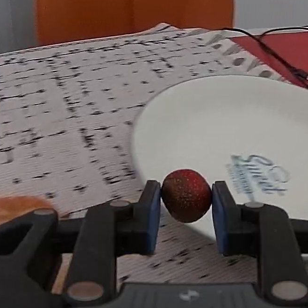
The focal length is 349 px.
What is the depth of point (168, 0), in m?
0.786
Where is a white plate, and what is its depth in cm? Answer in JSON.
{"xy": [285, 122], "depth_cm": 31.8}
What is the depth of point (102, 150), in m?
0.277
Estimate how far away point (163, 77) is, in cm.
39.0
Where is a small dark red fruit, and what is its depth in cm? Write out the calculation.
Location: (186, 195)
Opposite edges: (174, 170), (199, 219)
Apparent size = sqrt((199 - 174)^2 + (219 - 170)^2) = 55 px
Real size: about 2.4 cm
Depth = focal length * real size / apparent size = 349 * 2.4 / 55 = 15.2 cm
